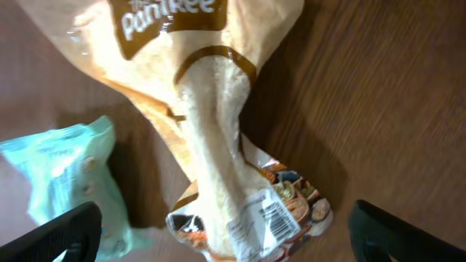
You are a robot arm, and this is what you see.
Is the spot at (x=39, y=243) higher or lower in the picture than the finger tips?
Lower
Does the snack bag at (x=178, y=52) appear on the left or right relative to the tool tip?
Left
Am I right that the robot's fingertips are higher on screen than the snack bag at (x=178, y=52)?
No
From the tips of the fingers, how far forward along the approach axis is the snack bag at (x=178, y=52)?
5 centimeters
